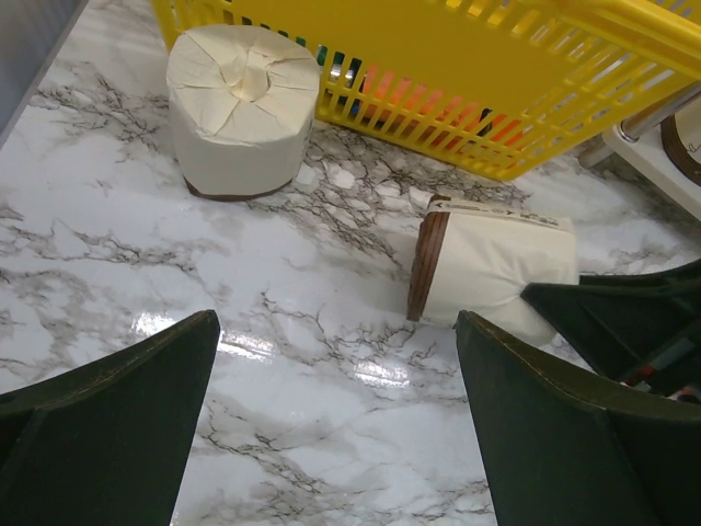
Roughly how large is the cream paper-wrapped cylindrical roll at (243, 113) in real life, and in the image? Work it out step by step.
Physical size ≈ 13.7 cm
Edge pixels: (243, 26), (243, 197)
Apparent size = 197 − 26 = 171 px
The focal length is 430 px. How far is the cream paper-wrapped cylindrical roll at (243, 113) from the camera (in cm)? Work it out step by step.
Distance = focal length × physical size / apparent size = 430 × 13.7 / 171 = 34.5 cm
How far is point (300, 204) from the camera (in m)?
0.420
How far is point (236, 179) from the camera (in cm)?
35.5
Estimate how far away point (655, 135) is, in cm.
49.3
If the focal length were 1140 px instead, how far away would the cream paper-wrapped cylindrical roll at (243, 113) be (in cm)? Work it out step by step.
Distance = focal length × physical size / apparent size = 1140 × 13.7 / 171 = 91.3 cm
